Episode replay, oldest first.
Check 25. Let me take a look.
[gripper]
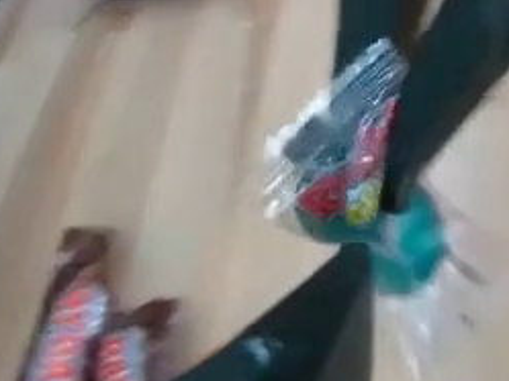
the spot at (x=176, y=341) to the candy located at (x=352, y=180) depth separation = 7.2in
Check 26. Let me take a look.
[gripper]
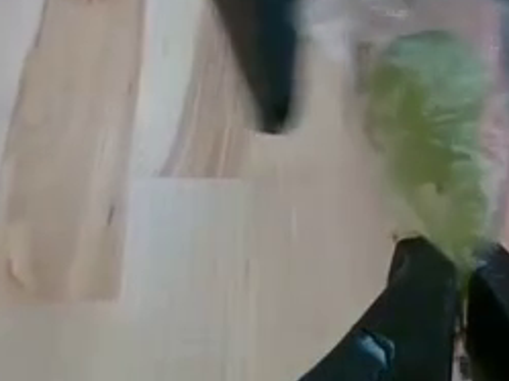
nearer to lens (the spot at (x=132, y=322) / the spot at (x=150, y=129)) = the spot at (x=132, y=322)
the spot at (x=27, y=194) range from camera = 10.0in
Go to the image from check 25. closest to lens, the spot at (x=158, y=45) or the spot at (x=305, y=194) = the spot at (x=305, y=194)
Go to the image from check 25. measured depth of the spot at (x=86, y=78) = 16.0in
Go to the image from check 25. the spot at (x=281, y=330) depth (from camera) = 3.0in
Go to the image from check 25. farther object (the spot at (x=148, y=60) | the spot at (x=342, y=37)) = the spot at (x=148, y=60)
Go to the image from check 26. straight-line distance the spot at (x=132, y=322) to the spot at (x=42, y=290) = 1.2in
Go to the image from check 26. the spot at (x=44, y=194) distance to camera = 10.0in
